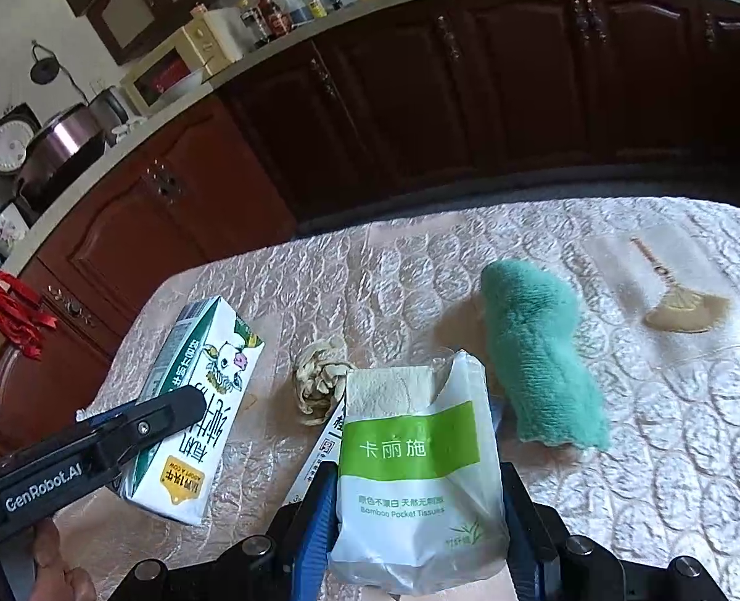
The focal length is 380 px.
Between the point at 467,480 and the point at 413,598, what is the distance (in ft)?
0.391

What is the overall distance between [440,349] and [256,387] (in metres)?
0.164

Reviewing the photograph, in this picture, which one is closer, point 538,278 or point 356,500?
point 356,500

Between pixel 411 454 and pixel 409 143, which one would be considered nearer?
pixel 411 454

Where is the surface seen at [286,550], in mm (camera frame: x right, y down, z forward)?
(-20, 53, 69)

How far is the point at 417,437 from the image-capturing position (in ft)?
0.364

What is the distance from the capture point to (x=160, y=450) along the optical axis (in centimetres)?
14.4

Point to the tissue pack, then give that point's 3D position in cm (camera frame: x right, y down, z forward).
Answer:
(417, 482), at (1.3, 5.2, 9.9)

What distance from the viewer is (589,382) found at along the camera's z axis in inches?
7.08

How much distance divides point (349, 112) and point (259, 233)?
518 mm

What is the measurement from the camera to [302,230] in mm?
1531

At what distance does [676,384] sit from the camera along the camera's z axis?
0.171 m

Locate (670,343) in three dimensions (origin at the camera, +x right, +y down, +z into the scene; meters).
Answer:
(0.193, 0.018, 0.190)

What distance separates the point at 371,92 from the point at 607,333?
3.742ft

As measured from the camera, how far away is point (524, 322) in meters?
0.202

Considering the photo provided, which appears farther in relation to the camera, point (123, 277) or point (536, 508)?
point (123, 277)

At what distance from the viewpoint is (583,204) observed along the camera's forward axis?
0.312 meters

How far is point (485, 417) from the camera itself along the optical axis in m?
0.111
